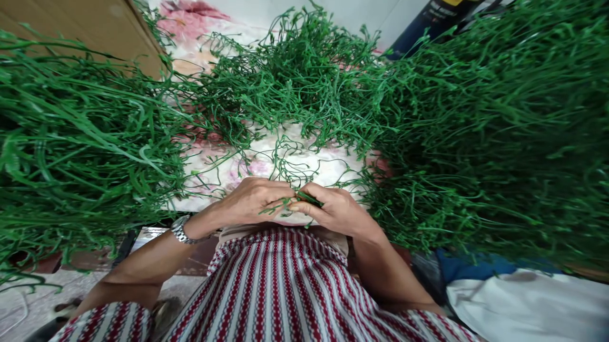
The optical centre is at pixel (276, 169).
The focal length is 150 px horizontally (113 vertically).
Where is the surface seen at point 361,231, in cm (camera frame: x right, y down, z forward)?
(10.3, 10.1, 18.3)

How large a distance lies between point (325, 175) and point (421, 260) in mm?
816

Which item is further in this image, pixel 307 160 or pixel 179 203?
pixel 307 160

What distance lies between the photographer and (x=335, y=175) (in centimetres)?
28.7

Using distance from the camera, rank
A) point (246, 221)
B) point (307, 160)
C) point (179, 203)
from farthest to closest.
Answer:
point (307, 160), point (179, 203), point (246, 221)

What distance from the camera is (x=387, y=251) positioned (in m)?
0.197

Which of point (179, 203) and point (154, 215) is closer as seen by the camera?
point (154, 215)

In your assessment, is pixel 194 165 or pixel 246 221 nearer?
pixel 246 221

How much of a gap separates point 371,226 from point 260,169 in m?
0.196

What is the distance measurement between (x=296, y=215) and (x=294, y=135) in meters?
0.202

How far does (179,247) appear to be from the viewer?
19.3 cm

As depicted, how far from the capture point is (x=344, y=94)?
0.872 ft

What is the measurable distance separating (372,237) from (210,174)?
10.50 inches

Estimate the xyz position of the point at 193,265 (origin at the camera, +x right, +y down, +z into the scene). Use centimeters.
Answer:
(-25.0, 38.6, 45.1)

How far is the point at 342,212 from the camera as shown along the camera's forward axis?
0.588 ft

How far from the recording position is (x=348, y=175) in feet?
0.947

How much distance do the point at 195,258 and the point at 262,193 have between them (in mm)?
505

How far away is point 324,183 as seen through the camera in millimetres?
279

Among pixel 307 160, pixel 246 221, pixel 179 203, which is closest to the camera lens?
pixel 246 221

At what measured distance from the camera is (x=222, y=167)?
0.269 m

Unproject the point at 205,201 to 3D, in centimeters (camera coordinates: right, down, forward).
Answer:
(-11.7, 7.2, 24.8)

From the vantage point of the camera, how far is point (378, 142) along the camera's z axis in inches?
12.26

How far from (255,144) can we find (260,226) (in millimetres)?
294
